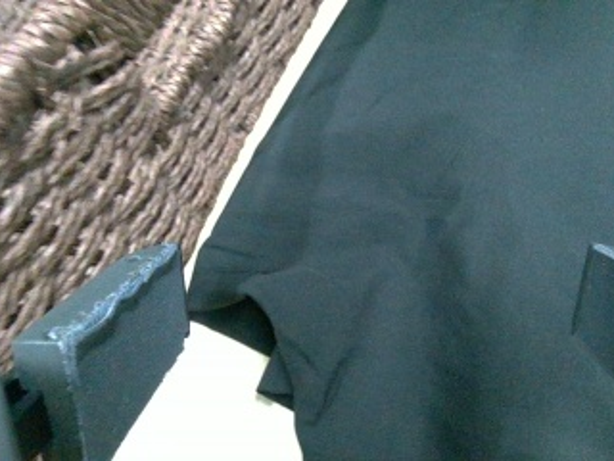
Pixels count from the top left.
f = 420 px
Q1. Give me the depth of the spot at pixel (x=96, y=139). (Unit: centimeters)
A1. About 14.1 centimeters.

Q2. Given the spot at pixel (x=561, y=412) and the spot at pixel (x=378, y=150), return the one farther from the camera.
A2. My answer is the spot at pixel (x=378, y=150).

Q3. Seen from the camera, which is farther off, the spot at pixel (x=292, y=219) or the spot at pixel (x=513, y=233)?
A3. That would be the spot at pixel (x=292, y=219).

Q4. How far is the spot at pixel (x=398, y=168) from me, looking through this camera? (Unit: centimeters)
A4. I'd say 18.3 centimeters.

